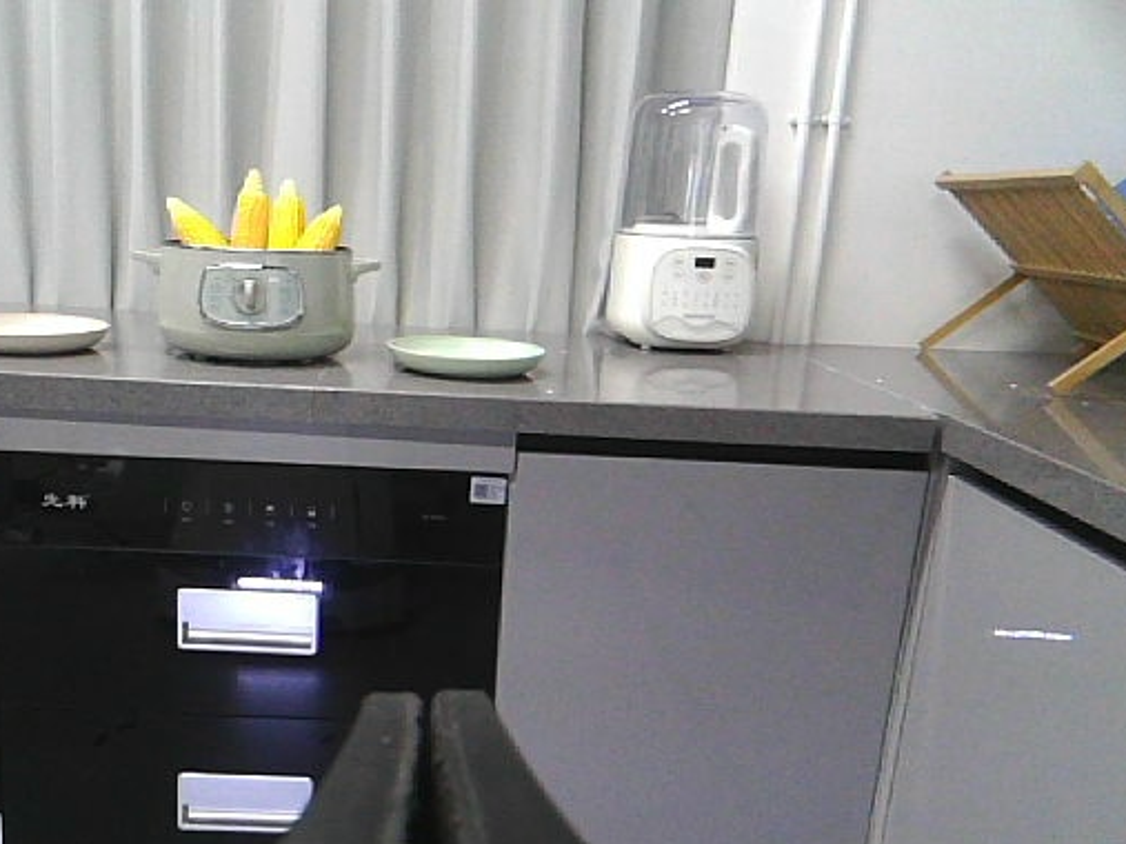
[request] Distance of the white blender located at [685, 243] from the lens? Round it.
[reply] 5 feet
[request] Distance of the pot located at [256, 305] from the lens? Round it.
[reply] 4 feet
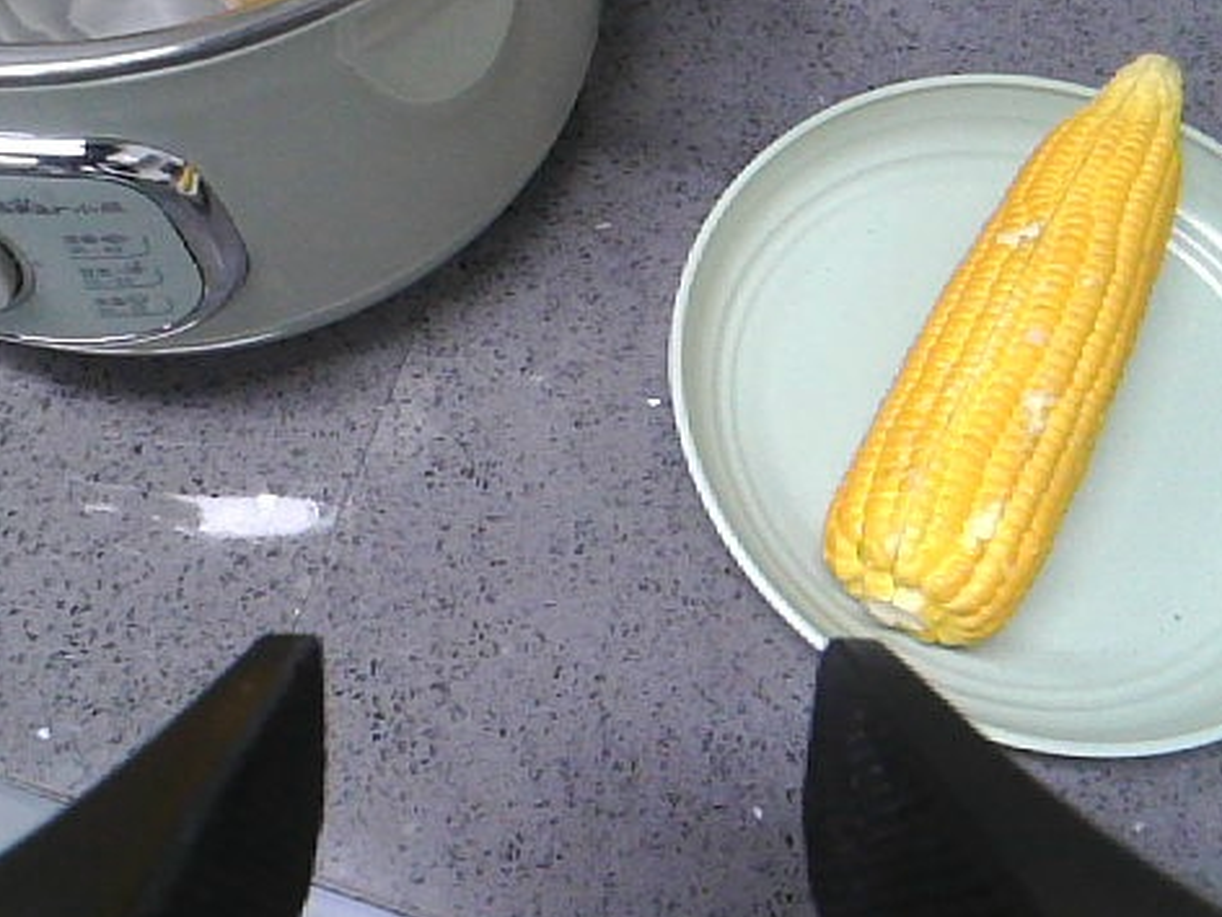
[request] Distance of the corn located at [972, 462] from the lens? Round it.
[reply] 1 foot
